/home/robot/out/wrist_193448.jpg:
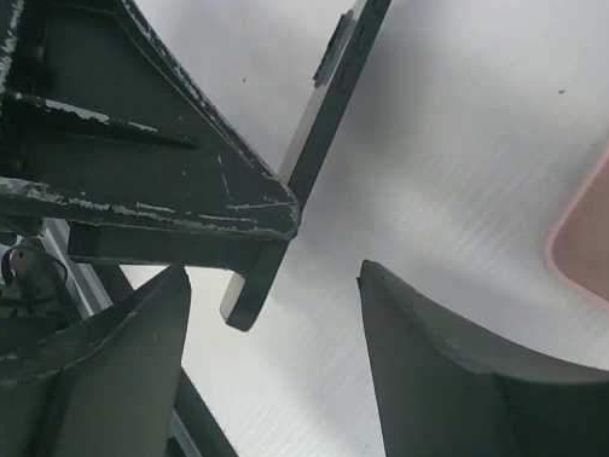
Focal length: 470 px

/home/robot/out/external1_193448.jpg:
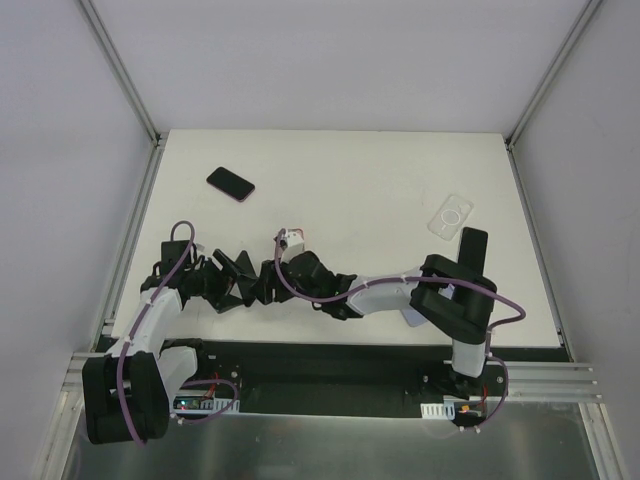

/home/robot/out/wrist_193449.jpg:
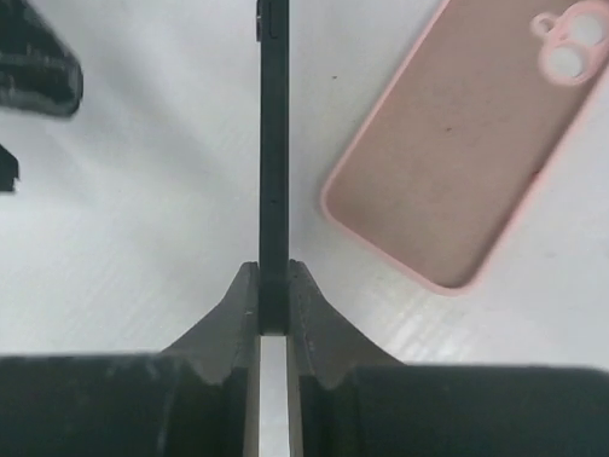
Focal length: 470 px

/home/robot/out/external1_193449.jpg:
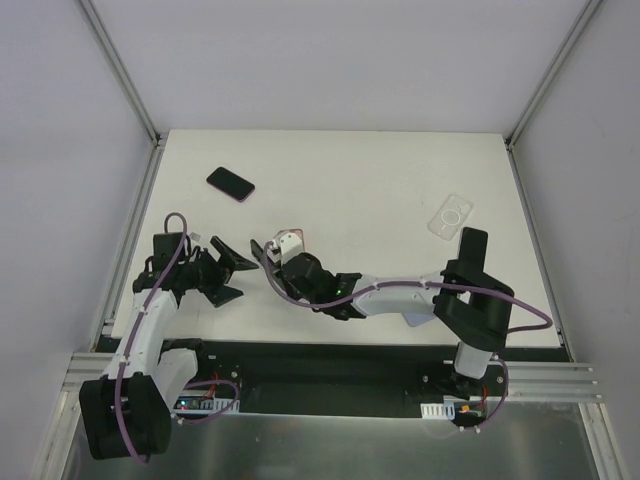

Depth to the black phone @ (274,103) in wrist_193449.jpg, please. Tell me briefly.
About 4.9 inches from the camera.
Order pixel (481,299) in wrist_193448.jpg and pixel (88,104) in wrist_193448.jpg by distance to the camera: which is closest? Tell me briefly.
Pixel (88,104) in wrist_193448.jpg is closer to the camera.
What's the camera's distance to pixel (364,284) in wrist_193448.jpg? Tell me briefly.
I'd say 5.7 inches.
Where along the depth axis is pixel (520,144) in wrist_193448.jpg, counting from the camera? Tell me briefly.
About 7.1 inches.
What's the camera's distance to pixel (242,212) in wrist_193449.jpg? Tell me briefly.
Roughly 8.4 inches from the viewpoint.
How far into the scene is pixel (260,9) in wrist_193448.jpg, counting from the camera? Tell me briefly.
Pixel (260,9) in wrist_193448.jpg sits about 10.2 inches away.
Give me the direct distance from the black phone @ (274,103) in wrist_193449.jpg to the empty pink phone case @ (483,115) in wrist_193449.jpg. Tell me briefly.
That's roughly 4.9 inches.
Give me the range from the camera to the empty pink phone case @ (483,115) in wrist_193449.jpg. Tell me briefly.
About 8.3 inches.
